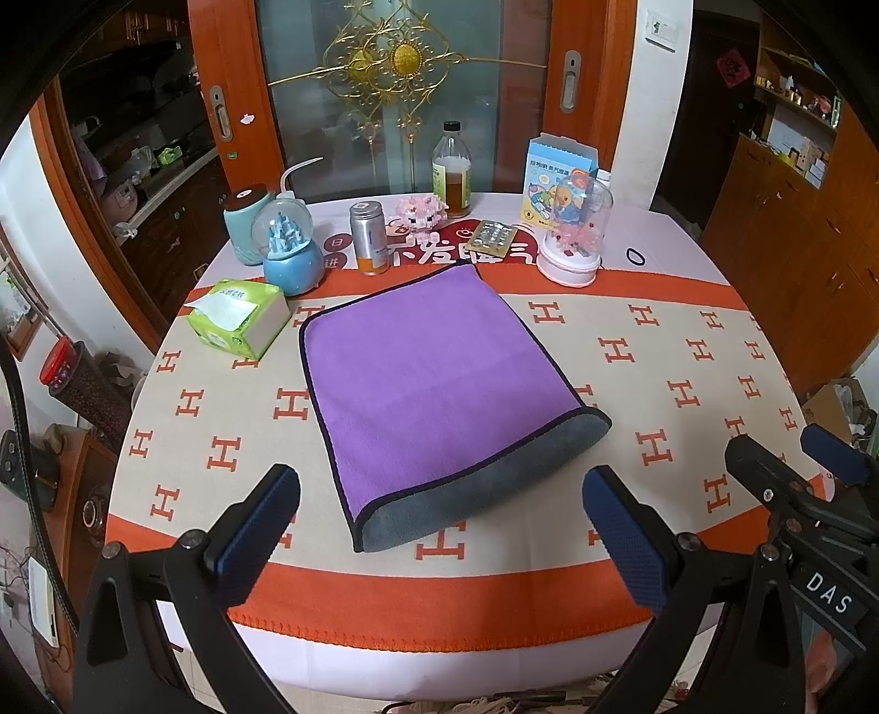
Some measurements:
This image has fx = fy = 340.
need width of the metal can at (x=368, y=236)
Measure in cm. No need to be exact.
5 centimetres
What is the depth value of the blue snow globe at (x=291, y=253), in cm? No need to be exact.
45 centimetres
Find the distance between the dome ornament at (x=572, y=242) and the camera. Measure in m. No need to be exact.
0.46 metres
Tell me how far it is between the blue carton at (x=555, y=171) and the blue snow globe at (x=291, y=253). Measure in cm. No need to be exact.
47 centimetres
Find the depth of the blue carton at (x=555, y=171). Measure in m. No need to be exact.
0.50 metres
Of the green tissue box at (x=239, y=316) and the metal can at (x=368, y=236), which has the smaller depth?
The green tissue box
